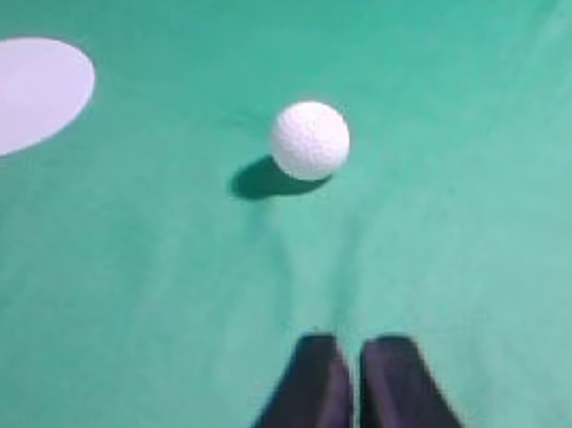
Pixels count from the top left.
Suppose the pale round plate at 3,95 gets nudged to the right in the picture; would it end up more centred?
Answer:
yes
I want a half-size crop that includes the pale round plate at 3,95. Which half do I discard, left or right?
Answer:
right
